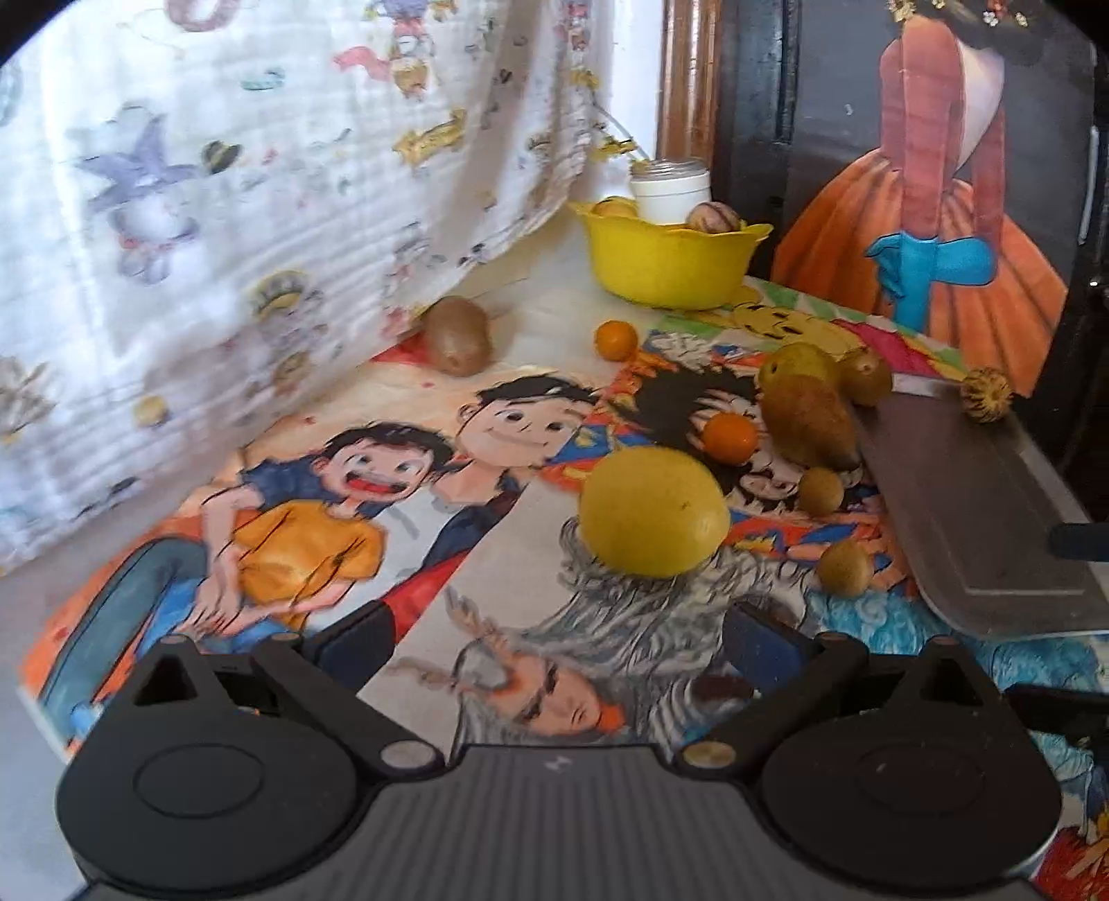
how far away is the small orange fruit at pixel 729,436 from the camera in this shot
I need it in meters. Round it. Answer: 0.28 meters
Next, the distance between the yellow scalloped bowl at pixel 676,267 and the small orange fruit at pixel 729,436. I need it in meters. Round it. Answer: 0.25 meters
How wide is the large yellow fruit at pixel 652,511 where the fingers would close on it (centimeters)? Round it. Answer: 6 centimeters
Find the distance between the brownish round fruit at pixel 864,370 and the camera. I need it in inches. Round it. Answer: 14 inches
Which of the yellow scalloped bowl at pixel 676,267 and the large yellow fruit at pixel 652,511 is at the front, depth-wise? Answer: The large yellow fruit
